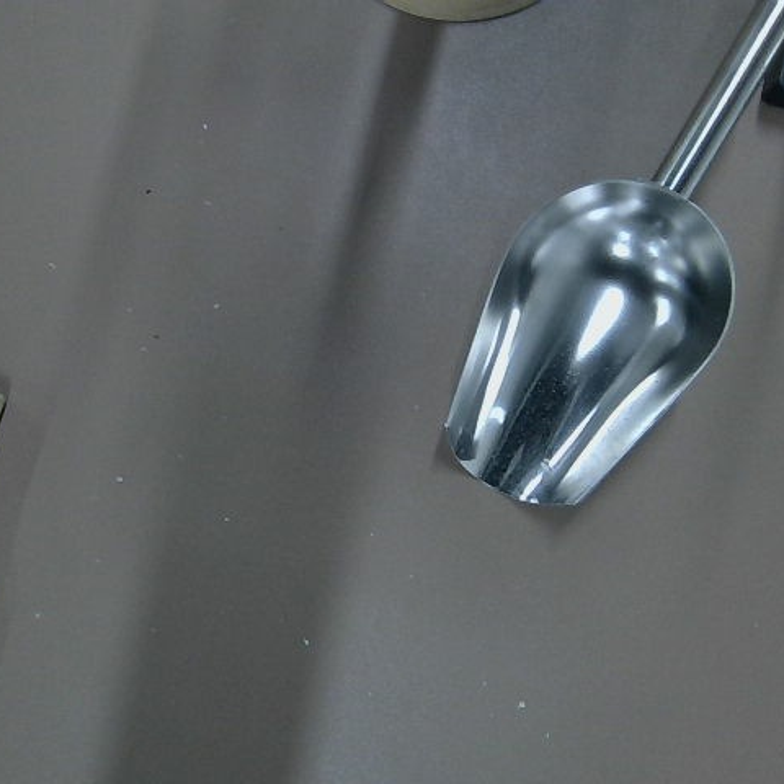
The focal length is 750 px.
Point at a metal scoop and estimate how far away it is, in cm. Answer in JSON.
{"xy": [590, 361], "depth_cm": 33.7}
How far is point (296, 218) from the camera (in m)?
0.376
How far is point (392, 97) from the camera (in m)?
0.379
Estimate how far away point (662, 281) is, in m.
0.334
